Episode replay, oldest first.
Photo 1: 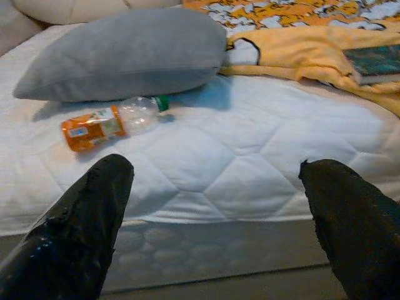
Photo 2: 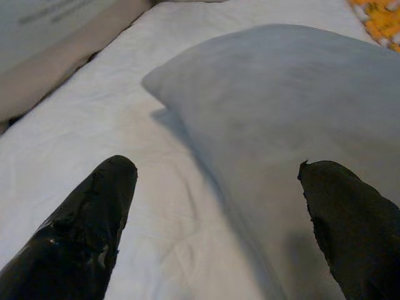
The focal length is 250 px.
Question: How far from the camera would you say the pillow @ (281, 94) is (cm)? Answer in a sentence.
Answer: The pillow @ (281, 94) appears at a camera distance of 20.8 centimetres.

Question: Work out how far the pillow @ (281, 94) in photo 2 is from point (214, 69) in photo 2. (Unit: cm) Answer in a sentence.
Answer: The distance from the pillow @ (281, 94) in photo 2 to point (214, 69) in photo 2 is 7.7 centimetres.

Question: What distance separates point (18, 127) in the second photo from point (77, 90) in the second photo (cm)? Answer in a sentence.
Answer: The 3D distance between point (18, 127) in the second photo and point (77, 90) in the second photo comes to 12.1 centimetres.

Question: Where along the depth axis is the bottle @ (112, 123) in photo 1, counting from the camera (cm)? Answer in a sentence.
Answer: The z-distance from the camera to the bottle @ (112, 123) in photo 1 is 38.8 centimetres.

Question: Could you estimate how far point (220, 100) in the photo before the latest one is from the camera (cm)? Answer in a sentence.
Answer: The depth at point (220, 100) in the photo before the latest one is 46.2 centimetres.

